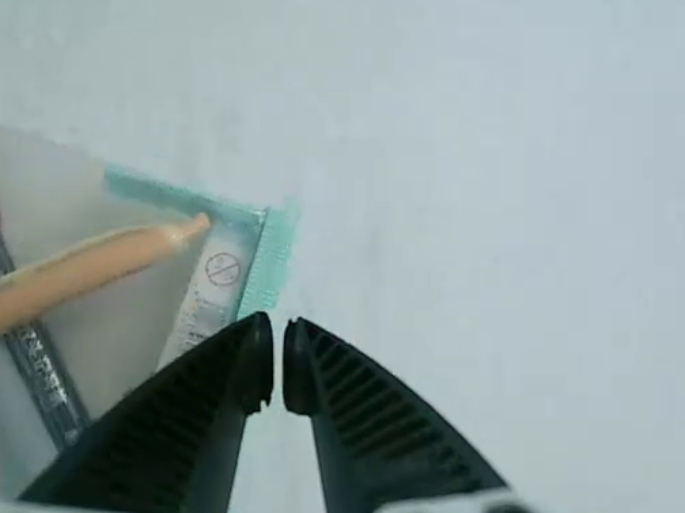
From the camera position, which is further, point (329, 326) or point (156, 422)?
point (329, 326)

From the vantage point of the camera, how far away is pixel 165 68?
0.221 m

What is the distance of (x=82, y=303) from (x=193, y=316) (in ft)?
0.114

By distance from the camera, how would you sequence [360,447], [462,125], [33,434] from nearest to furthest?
[360,447] < [33,434] < [462,125]

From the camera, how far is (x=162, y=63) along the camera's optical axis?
8.71 inches

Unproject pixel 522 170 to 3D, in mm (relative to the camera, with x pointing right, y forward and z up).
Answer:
(73, 251, 35)

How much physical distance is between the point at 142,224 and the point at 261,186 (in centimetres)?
4.3

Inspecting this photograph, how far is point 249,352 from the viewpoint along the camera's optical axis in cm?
12.3

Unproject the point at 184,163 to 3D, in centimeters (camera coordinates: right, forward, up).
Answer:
(-5.5, 21.1, 3.3)

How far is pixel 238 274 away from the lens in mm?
203

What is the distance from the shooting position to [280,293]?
207mm

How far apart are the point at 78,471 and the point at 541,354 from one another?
17.8 cm

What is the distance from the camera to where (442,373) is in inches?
8.44

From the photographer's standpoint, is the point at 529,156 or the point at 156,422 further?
the point at 529,156

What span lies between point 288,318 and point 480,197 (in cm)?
9.2

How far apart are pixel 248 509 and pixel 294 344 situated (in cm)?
8.4

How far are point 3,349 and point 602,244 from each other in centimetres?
21.8

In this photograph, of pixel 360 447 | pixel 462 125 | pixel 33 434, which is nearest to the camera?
pixel 360 447

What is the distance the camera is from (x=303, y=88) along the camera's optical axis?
0.768 ft

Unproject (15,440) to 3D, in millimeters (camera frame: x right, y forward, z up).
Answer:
(-93, 172, -52)

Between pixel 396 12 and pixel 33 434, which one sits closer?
pixel 33 434

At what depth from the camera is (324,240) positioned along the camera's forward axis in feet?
0.713

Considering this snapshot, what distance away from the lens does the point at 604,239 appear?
0.823ft
